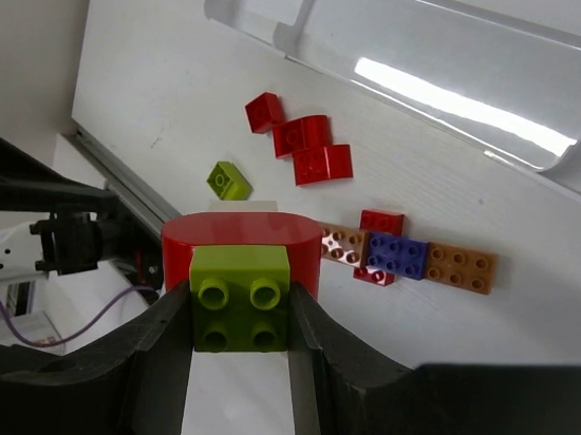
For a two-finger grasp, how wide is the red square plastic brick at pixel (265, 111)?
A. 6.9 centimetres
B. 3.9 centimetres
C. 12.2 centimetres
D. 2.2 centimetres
B
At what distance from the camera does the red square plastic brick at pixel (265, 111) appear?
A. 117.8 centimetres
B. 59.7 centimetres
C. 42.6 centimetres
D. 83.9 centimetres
C
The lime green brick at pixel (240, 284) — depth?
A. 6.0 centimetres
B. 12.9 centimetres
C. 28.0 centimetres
B
